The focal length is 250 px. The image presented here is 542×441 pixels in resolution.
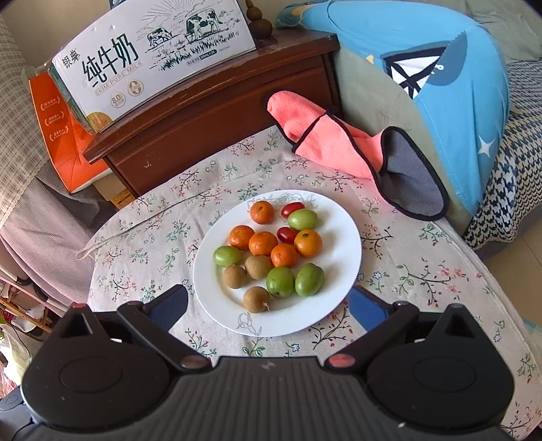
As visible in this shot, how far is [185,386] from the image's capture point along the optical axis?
0.047 metres

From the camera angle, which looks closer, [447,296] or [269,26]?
[447,296]

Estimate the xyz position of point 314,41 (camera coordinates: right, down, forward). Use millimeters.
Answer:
(79, -313, 335)

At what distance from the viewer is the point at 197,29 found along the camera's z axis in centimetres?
32.8

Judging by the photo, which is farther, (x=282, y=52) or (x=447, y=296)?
(x=282, y=52)

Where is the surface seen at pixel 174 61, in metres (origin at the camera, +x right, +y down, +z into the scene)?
(-0.166, -0.298, 0.357)

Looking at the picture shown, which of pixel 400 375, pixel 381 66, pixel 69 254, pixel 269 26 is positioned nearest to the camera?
pixel 400 375

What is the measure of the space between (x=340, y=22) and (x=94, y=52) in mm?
432

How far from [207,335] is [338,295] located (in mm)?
156

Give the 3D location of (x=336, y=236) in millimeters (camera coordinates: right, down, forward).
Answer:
(82, 10, 296)

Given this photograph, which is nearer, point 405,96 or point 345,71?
point 405,96

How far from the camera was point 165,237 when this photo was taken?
406 millimetres

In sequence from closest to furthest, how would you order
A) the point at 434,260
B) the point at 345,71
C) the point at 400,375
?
the point at 400,375, the point at 434,260, the point at 345,71

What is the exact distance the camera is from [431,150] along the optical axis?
252mm

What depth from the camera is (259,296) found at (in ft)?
0.827

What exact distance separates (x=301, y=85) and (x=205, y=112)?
0.180m

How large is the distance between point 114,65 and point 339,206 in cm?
45.8

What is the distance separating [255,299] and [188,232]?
0.637ft

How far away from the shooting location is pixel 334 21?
300 millimetres

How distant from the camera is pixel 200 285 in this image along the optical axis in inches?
11.85

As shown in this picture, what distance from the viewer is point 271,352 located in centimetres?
23.7

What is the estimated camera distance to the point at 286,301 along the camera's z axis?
263 mm

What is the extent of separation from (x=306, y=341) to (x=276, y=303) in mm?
53
